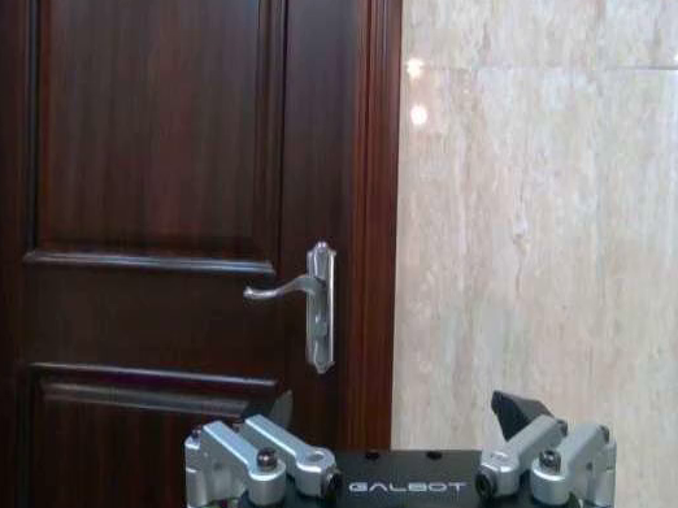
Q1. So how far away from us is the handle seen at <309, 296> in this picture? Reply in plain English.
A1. It's roughly 623 millimeters from the lens.

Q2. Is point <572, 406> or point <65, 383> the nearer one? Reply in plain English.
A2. I'd say point <572, 406>.

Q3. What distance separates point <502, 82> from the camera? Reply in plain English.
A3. Roughly 504 millimeters from the viewpoint.

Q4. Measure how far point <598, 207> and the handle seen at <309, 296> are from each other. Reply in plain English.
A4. ~391 millimeters

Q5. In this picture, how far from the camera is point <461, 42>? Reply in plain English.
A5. I'd estimate 514 millimeters.

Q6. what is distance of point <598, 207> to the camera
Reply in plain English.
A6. About 479 millimeters from the camera.

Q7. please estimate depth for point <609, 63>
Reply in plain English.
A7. 480 millimeters.

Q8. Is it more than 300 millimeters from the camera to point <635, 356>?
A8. Yes.

